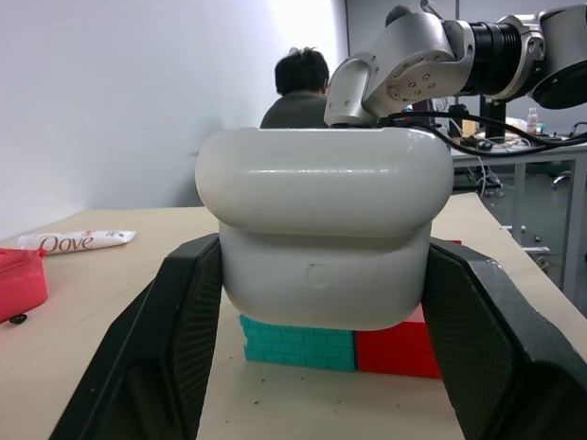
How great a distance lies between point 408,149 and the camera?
2.93 inches

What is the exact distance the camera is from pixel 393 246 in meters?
0.081

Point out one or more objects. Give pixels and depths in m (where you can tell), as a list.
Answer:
- person (299, 84)
- case (322, 232): 0.079 m

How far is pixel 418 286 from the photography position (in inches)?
3.45

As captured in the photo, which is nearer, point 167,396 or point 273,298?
point 167,396

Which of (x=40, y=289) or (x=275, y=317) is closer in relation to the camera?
(x=275, y=317)

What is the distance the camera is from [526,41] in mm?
278

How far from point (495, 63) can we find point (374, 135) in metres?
0.270

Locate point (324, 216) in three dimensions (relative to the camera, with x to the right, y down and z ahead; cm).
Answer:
(0.6, -0.1, 7.5)

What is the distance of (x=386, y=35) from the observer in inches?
11.30

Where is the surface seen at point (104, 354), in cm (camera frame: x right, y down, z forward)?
(-3.1, 2.2, 6.0)

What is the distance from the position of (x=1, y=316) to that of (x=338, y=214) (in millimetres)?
417

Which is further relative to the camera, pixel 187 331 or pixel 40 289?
pixel 40 289

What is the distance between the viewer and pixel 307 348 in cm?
23.8

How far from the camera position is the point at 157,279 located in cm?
7.2

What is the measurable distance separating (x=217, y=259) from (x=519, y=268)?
37.2cm

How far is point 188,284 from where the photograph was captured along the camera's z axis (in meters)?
0.071
